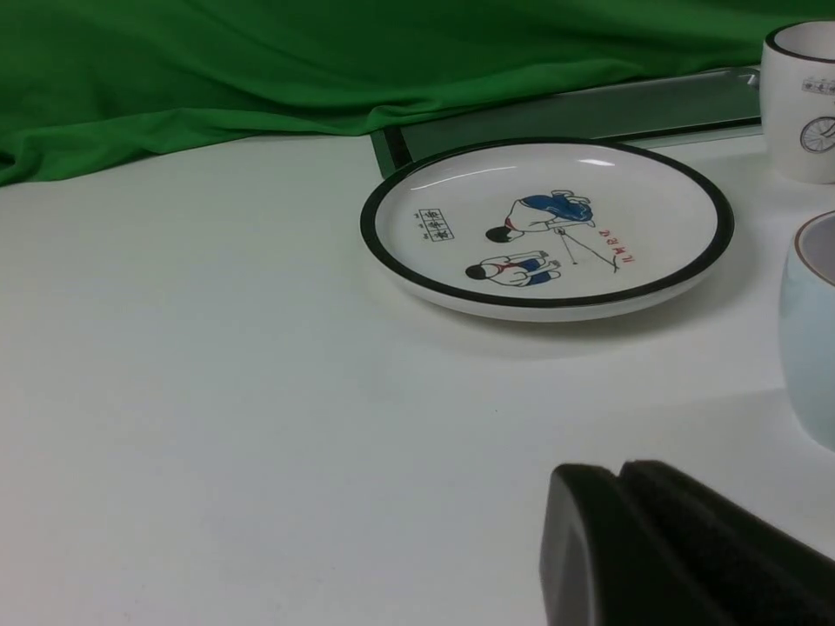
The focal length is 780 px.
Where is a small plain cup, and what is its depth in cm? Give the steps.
Pixel: (823, 329)
Edge pixels: (818, 216), (818, 442)
Size in pixels = 442 - 216 = 226 px
Real size: about 8.6 cm
Distance = focal length * real size / size in pixels = 780 * 8.6 / 226 = 29.7 cm
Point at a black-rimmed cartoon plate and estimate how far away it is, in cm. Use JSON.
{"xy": [546, 230], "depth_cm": 44.4}
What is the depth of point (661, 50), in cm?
61.3
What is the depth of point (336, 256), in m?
0.47
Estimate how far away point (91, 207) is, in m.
0.58
